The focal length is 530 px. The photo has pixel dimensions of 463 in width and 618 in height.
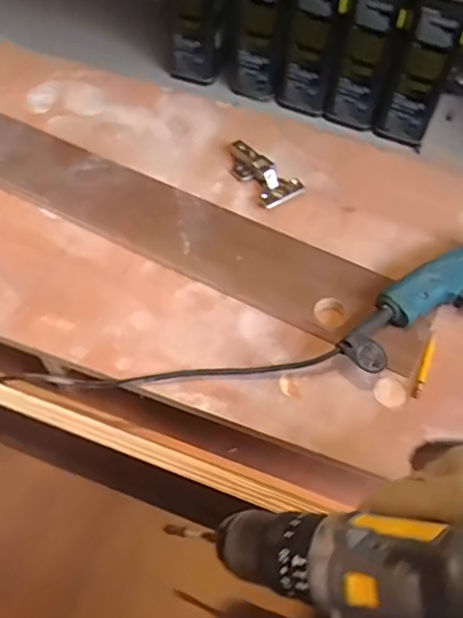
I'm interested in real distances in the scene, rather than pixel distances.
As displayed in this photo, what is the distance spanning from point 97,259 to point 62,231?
6.0cm

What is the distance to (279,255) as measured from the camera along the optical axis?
61.5cm

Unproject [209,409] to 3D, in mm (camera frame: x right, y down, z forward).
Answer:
(-22, 102, 538)

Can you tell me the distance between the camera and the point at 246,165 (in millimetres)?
721

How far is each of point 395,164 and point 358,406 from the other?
0.355m

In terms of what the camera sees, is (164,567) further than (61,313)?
No

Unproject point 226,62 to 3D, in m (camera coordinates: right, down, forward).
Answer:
(-0.010, -0.447, 0.997)

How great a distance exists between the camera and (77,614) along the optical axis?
1.636ft

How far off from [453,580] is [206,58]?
3.173ft

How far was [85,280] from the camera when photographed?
624mm

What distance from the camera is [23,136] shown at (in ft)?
2.412

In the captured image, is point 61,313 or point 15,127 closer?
point 61,313

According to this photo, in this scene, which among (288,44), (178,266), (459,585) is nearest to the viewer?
(459,585)

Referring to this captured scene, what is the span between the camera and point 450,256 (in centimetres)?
56.8

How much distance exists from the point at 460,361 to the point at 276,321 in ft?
0.657

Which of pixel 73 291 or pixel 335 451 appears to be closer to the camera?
pixel 335 451

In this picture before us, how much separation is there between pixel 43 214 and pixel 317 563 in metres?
0.550

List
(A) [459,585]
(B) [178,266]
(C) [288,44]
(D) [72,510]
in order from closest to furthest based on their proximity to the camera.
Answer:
(A) [459,585] < (D) [72,510] < (B) [178,266] < (C) [288,44]

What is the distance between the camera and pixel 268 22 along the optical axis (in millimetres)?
904

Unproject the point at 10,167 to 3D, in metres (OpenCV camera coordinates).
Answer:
(-0.289, -0.184, 0.713)

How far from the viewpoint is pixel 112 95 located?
2.700ft

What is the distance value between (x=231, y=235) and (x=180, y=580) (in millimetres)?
382

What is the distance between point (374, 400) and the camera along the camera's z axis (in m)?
0.542
